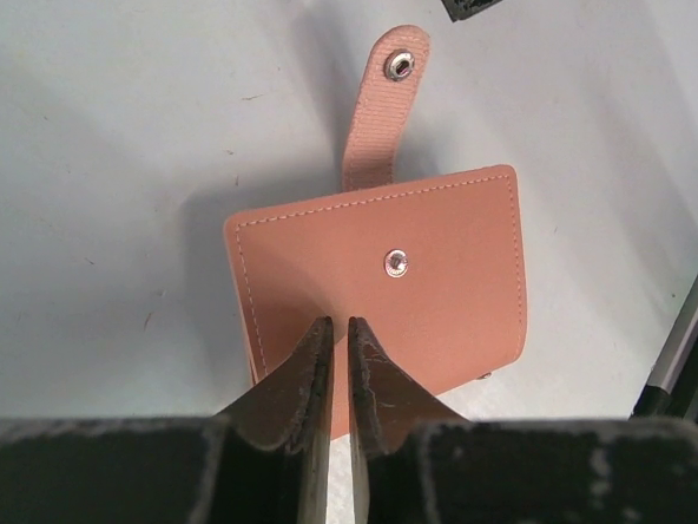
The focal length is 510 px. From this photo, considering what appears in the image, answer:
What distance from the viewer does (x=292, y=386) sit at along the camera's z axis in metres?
0.091

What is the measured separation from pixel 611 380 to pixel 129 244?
0.792 ft

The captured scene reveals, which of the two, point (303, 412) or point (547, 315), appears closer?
point (303, 412)

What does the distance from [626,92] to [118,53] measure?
24.3cm

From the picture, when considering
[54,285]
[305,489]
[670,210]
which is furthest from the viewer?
[670,210]

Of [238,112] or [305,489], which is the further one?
[238,112]

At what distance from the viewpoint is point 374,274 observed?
158mm

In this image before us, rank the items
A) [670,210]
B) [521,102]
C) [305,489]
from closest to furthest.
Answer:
1. [305,489]
2. [521,102]
3. [670,210]

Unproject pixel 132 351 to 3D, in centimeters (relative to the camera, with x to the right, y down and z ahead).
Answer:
(-6.1, 2.5, 14.1)

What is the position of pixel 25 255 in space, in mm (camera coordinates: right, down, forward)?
(-82, -2, 127)

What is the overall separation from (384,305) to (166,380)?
69mm

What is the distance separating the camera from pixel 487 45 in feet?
0.685

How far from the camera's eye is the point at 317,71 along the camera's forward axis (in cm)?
16.9

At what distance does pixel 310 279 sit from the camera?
5.85 inches

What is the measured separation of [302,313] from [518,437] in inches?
4.63

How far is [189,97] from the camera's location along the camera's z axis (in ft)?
0.482

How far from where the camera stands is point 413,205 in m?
0.162

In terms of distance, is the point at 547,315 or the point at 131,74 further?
the point at 547,315

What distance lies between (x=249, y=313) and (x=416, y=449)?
111mm

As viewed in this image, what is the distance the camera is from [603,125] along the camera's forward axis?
25.2cm

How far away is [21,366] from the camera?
0.127 m

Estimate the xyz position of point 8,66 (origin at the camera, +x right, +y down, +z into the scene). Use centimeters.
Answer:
(-8.4, -4.8, 12.4)

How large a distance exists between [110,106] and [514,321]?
0.490ft
